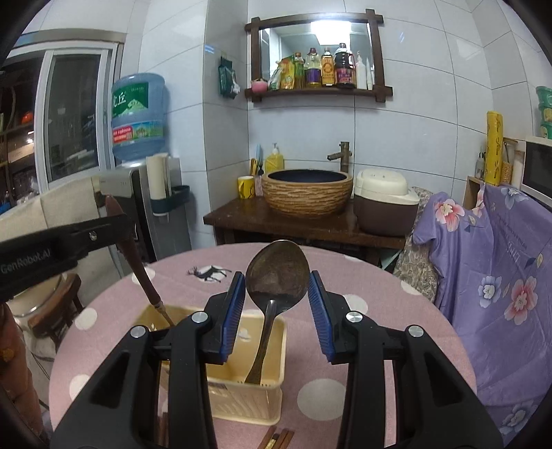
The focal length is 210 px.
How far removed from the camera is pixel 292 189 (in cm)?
72.7

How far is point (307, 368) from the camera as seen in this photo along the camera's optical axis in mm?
258

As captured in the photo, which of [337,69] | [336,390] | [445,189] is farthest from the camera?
[445,189]

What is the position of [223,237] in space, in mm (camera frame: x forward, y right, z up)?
(957, -247, -65)

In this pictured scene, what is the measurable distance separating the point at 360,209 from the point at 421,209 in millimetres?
278

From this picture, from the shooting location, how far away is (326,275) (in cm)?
47.5

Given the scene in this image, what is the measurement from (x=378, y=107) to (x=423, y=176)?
42.6 centimetres

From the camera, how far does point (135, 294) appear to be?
39.3cm

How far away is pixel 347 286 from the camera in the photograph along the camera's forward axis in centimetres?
43.0

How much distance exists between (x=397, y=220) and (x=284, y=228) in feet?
1.28

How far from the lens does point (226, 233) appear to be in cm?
89.0

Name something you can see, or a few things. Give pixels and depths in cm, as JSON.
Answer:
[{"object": "metal spoon", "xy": [276, 272], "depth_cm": 12.4}, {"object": "cream basket", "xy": [248, 387], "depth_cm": 11.2}]

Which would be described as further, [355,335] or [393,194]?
[393,194]

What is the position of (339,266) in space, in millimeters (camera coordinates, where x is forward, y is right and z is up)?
(505, 157, -109)

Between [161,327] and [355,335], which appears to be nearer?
[355,335]

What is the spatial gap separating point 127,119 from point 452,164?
61.35 inches

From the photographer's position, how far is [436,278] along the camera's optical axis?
1.817 feet

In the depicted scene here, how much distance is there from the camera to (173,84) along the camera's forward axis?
0.74 m
